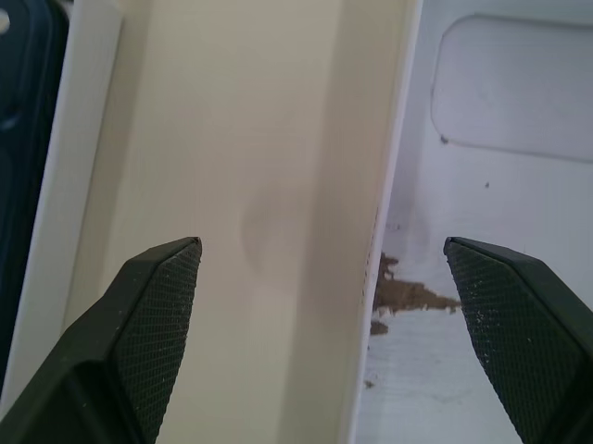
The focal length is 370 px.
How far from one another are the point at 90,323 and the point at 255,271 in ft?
0.255

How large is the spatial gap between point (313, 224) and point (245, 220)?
25mm

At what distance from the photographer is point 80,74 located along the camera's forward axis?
11.8cm

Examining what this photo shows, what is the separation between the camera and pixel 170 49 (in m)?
0.136

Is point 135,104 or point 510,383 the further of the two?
point 135,104

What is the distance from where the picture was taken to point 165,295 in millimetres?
76

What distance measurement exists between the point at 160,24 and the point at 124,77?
2.4 cm

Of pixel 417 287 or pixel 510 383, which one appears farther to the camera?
pixel 417 287

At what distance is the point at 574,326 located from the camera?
6.0cm

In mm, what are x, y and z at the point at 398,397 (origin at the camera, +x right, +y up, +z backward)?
(39, -64, -133)

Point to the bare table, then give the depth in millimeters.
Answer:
(454, 208), 129 millimeters

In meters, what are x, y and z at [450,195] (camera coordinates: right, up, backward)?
(0.056, 0.009, -0.129)

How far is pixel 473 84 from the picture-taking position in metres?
0.129

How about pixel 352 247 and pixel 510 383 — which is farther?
pixel 352 247

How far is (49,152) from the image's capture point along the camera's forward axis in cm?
11.3

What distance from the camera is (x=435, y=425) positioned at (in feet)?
0.434

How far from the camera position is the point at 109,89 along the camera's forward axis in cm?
13.7

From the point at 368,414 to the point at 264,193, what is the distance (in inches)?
3.55
